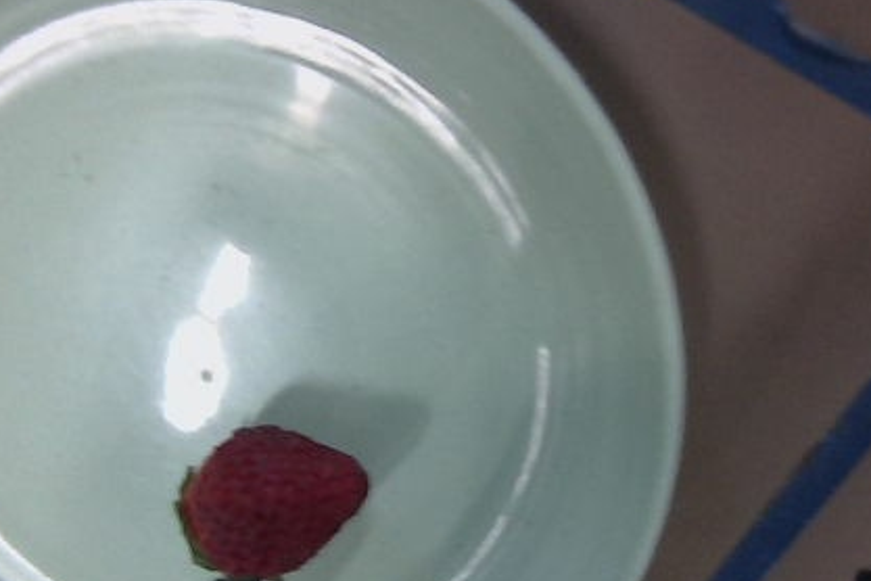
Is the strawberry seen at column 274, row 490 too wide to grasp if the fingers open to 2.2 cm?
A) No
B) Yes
B
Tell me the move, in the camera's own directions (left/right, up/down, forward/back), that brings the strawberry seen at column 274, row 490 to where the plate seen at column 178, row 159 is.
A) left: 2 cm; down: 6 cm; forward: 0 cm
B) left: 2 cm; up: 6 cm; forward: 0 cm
B
